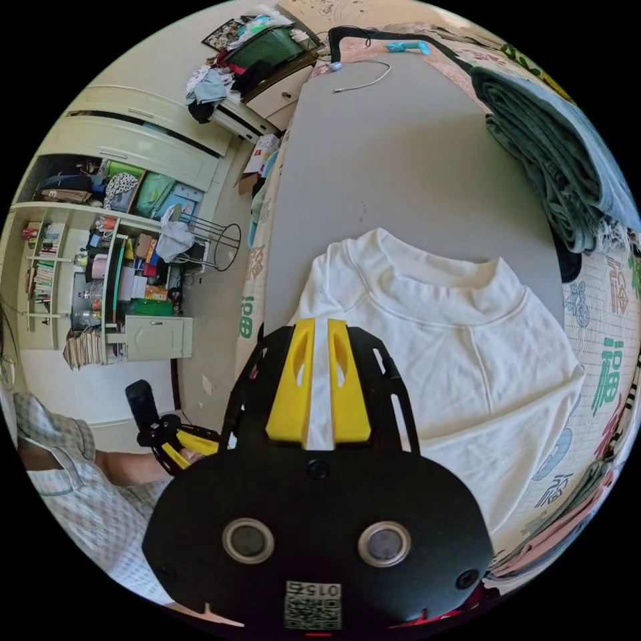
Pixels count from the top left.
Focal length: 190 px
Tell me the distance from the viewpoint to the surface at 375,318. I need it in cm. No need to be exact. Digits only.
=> 21
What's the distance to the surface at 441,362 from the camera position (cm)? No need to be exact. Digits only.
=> 17
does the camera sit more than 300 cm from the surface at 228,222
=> No
